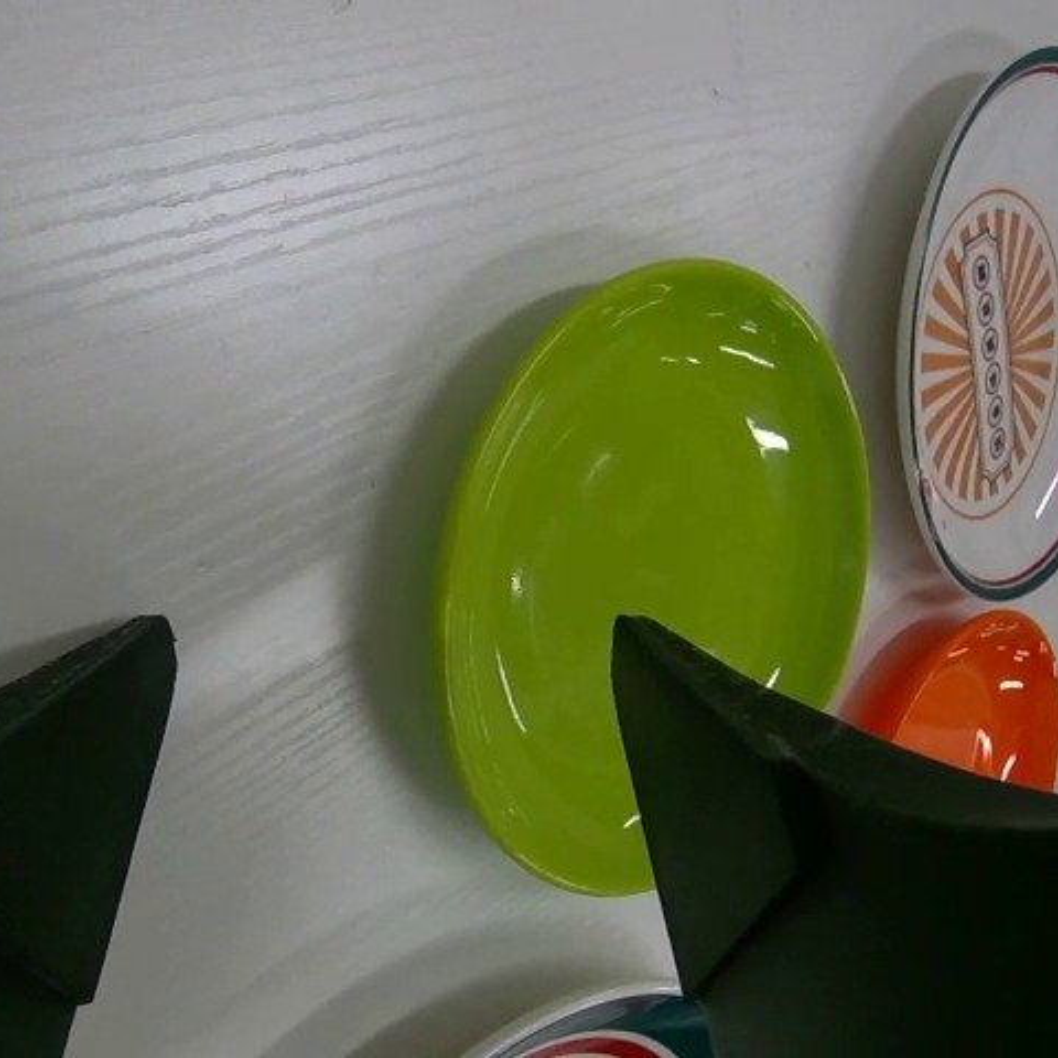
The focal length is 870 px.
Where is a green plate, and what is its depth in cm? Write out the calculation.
Position in the image: (668, 468)
Edge pixels: (577, 888), (724, 264)
Apparent size = √((724 − 577)² + (888 − 264)²) = 641 px
Actual size ≈ 14.7 cm
Distance = focal length × actual size ÷ apparent size = 870 × 14.7 ÷ 641 = 20.0 cm
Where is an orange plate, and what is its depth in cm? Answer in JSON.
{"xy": [968, 695], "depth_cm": 32.1}
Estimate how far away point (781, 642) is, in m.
0.248
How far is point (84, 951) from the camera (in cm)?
11.1
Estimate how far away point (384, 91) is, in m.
0.159
